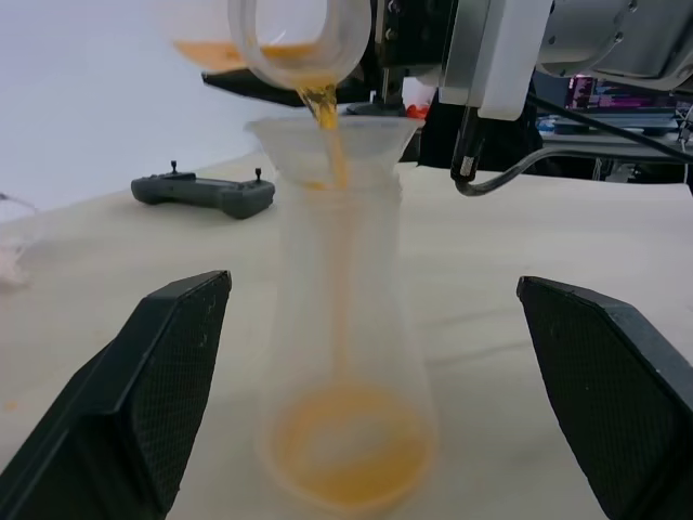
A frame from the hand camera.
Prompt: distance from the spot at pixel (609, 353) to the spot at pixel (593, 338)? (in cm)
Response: 0.4 centimeters

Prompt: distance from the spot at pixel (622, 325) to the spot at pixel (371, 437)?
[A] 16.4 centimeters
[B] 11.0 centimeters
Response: A

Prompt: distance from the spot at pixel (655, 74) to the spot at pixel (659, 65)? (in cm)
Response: 0.4 centimeters

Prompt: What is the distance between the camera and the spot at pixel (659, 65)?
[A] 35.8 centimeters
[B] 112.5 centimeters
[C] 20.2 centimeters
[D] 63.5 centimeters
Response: C

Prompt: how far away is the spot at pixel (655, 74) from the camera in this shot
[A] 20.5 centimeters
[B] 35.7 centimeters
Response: A

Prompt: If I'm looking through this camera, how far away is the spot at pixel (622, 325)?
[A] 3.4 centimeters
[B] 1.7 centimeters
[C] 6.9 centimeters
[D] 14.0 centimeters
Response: C

